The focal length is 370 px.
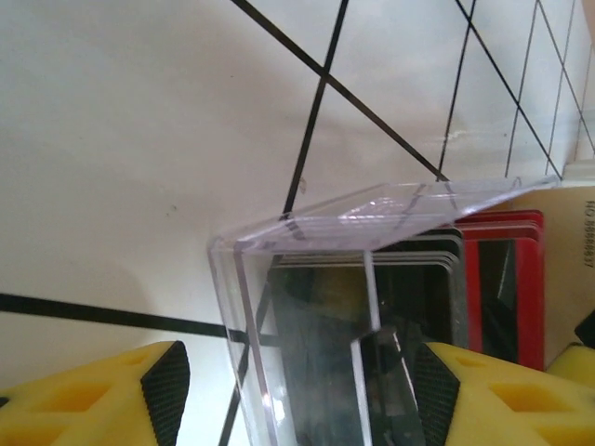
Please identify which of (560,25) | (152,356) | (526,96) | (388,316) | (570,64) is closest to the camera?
(152,356)

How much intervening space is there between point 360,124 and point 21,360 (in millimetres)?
138

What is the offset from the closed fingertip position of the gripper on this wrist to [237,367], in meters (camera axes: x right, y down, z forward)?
(-0.021, 0.013, 0.028)

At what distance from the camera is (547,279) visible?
0.138 metres

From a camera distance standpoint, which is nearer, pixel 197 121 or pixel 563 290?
pixel 197 121

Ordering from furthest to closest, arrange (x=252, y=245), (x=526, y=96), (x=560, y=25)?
1. (x=560, y=25)
2. (x=526, y=96)
3. (x=252, y=245)

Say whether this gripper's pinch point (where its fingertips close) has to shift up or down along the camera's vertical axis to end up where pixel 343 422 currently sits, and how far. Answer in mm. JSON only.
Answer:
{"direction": "down", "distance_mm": 22}

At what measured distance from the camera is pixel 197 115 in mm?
107

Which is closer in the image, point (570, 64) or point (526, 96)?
point (526, 96)

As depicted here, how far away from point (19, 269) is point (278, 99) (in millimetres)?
90

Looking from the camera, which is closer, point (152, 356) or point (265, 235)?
point (152, 356)

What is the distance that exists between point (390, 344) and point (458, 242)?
35 mm

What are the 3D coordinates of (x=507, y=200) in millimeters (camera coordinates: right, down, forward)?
(76, -9, 131)

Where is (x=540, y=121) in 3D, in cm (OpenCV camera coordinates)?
(22.2, -9.4, 32.9)

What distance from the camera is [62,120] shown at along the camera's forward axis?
8.5 centimetres

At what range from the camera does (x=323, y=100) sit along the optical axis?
5.58 inches

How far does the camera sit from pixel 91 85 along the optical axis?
0.290 ft

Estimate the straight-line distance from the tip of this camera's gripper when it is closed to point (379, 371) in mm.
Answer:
23

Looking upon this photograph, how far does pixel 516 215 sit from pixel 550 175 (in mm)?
302

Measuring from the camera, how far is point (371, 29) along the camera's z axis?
15.9 centimetres

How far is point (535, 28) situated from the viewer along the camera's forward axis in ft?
0.998

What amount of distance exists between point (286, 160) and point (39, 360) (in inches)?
3.59

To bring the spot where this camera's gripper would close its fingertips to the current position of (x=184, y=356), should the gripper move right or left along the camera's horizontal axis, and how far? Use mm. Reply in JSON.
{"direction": "left", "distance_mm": 30}

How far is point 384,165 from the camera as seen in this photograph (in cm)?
17.1

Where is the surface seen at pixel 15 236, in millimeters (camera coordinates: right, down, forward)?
(-62, 2, 80)

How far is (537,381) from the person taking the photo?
0.227ft
